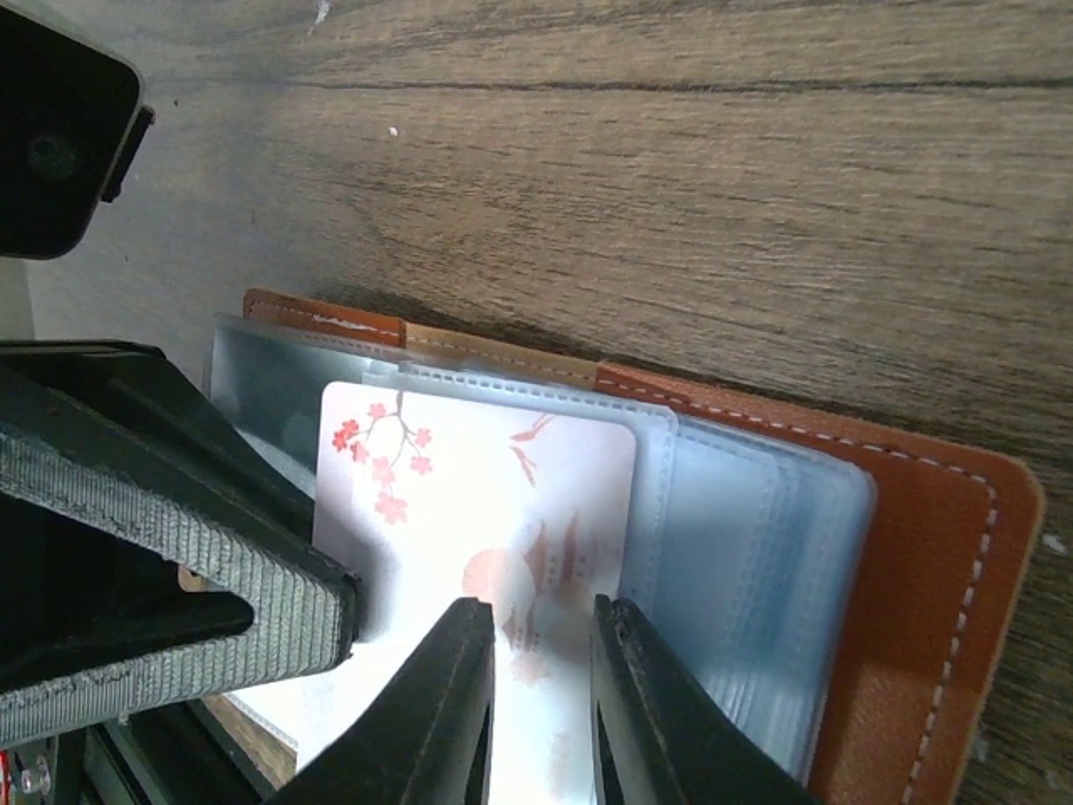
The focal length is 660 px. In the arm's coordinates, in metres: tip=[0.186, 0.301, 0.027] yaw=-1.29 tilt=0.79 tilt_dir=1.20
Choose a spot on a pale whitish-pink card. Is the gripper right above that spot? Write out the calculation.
Pale whitish-pink card: at (448, 498)
Spot straight below the gripper: (560, 631)
Gap right in the image ≈ -0.018 m
Gap up in the image ≈ 0.020 m
Image right, in the arm's axes = (cos(yaw), sin(yaw)) = (cos(-1.29), sin(-1.29)) = (0.277, -0.961)
Image up, in the arm's axes = (-sin(yaw), cos(yaw)) = (0.961, 0.277)
Move = gap right × image right + gap up × image up = -0.018 × (0.277, -0.961) + 0.020 × (0.961, 0.277) = (0.014, 0.023) m
New position = tip + move = (0.186, 0.301) + (0.014, 0.023) = (0.200, 0.324) m
Distance to move = √(0.014² + 0.023²) = 0.027 m
Lined up (within 0.02 m)? 0.027 ≥ 0.02, so no
